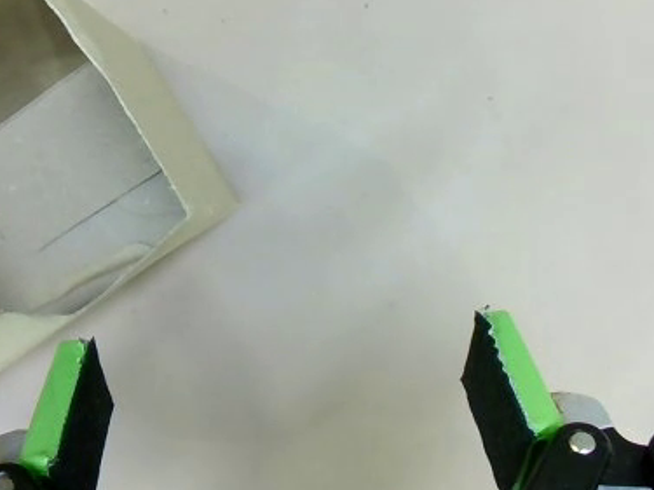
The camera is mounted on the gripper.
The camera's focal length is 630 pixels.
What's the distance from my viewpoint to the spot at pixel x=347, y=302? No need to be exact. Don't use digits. twenty-four centimetres
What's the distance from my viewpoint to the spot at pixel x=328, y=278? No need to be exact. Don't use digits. twenty-four centimetres
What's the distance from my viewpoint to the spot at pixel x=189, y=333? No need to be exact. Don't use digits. twenty-four centimetres
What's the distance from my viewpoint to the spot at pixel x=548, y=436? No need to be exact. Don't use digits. ten centimetres
